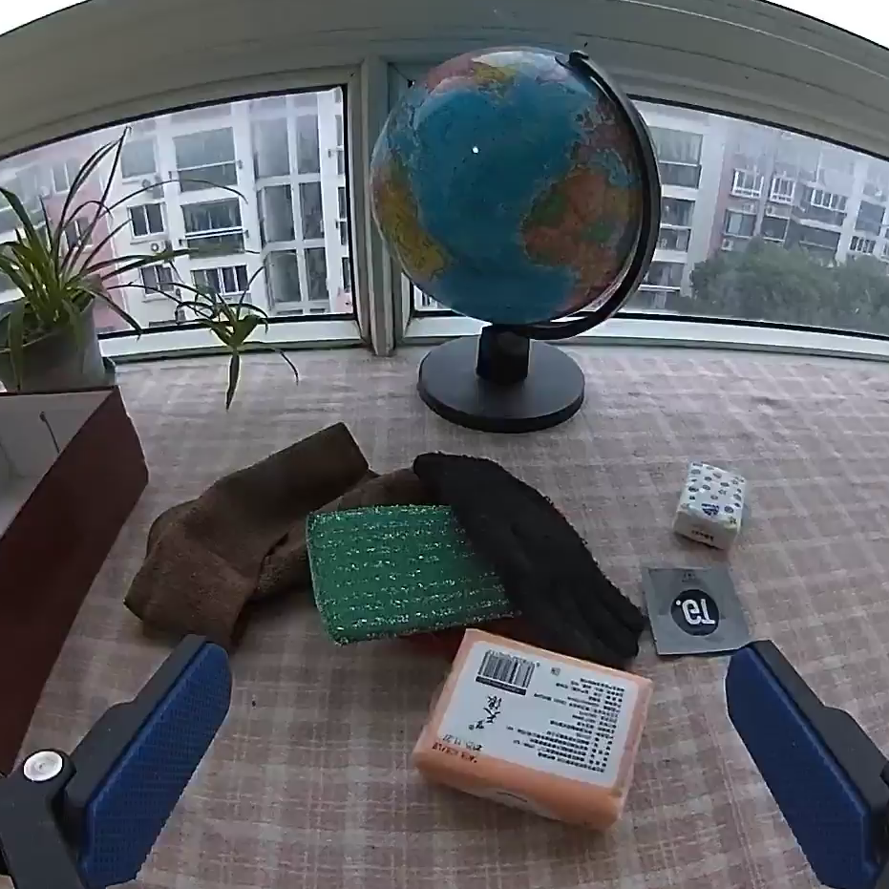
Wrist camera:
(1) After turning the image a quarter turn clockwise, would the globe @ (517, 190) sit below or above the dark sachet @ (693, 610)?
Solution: Above
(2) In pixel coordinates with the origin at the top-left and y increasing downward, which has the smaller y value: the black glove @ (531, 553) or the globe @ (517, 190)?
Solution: The globe
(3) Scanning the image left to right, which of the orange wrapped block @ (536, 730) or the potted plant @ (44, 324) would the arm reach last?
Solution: The orange wrapped block
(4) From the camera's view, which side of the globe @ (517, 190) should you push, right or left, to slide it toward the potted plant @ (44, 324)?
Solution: Right
